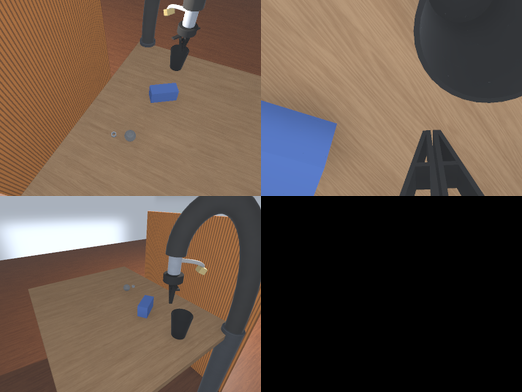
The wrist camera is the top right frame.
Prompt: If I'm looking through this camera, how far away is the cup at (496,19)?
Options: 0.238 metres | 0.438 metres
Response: 0.238 metres

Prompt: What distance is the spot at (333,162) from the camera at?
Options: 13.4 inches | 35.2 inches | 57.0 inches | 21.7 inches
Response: 13.4 inches

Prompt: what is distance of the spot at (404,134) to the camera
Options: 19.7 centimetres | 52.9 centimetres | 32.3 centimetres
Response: 32.3 centimetres

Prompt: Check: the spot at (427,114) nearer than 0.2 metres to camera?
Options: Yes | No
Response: No

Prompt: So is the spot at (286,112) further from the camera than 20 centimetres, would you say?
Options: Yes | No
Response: Yes

